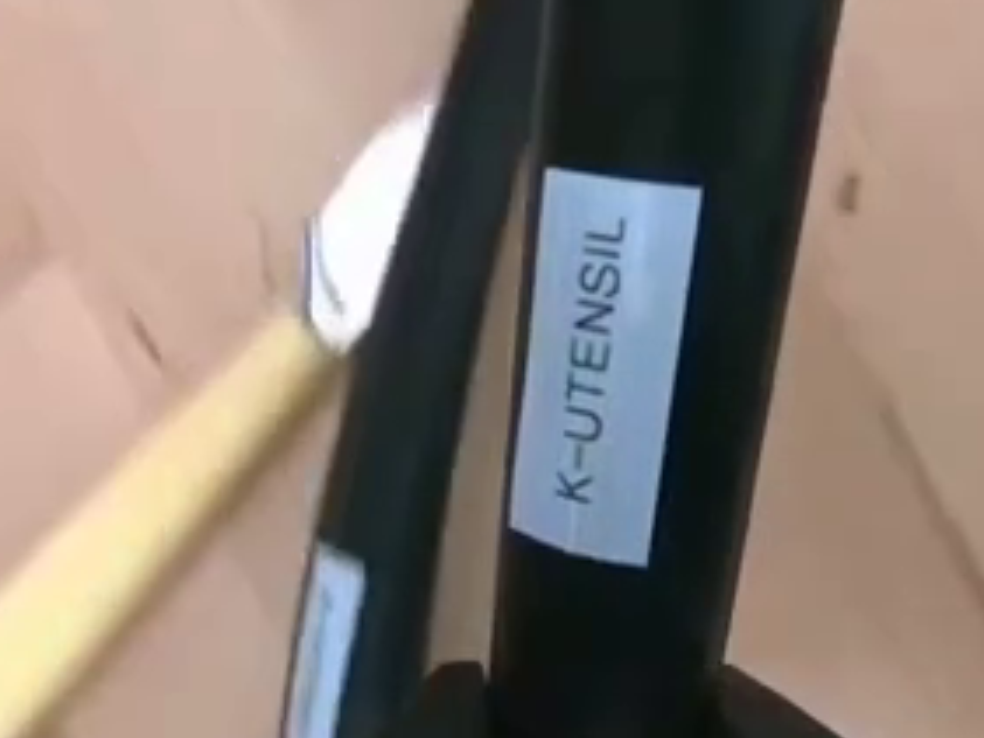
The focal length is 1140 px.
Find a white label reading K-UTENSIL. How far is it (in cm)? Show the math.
Location: (614, 267)
Opposite edges: (570, 550), (623, 179)
Size in pixels = √((623 - 570)² + (550 - 179)²) = 375 px
True size ≈ 2.7 cm
Distance from the camera = focal length · true size / size in pixels = 1140 · 2.7 / 375 = 8.2 cm
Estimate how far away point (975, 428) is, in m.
0.147
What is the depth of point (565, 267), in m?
0.079
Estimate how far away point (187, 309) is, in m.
0.166
